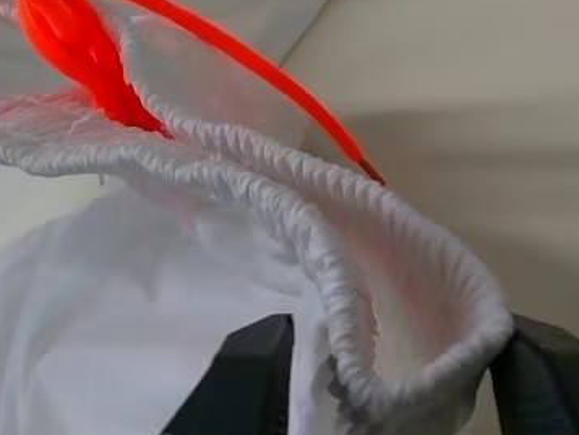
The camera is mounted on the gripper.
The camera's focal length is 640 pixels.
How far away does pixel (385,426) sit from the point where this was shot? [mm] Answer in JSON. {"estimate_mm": 78}
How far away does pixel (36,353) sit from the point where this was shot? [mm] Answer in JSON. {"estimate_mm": 286}
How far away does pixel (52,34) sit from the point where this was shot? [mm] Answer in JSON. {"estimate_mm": 136}
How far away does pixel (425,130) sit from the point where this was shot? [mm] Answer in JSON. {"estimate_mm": 212}
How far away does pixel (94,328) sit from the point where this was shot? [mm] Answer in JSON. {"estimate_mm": 261}
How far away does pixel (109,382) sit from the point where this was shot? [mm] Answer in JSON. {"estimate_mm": 239}
